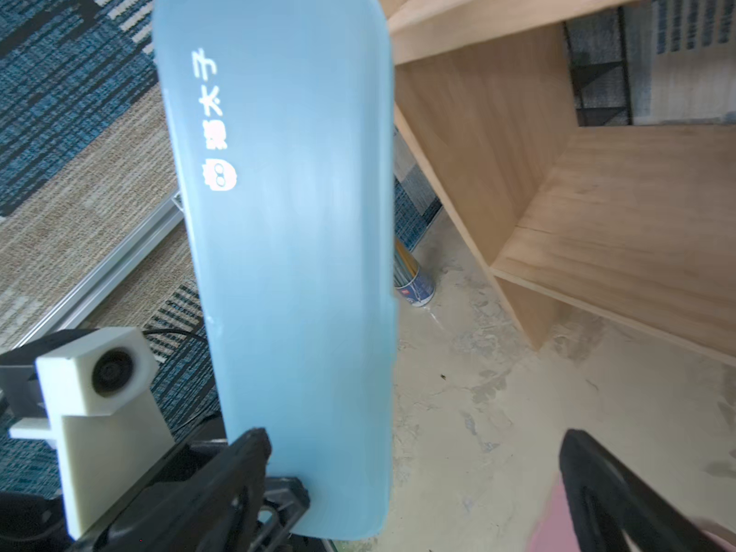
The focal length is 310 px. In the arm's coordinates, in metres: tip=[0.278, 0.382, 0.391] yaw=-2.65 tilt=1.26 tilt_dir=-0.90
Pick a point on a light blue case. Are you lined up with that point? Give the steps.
Light blue case: pixel (282, 133)
Spot straight below the gripper: (583, 549)
Error right in the image ≈ -0.009 m
Error up in the image ≈ 0.072 m
Image right, in the arm's axes = (cos(yaw), sin(yaw)) = (cos(-2.65), sin(-2.65)) = (-0.882, -0.472)
Image up, in the arm's axes = (-sin(yaw), cos(yaw)) = (0.472, -0.882)
Move = error right · image right + error up · image up = -0.009 · (-0.882, -0.472) + 0.072 · (0.472, -0.882) = (0.042, -0.059) m
Target = tip + move = (0.278, 0.382) + (0.042, -0.059) = (0.320, 0.323) m
Distance to move = √(0.042² + (-0.059)²) = 0.072 m
Lined up (within 0.02 m)? 0.072 ≥ 0.02, so no
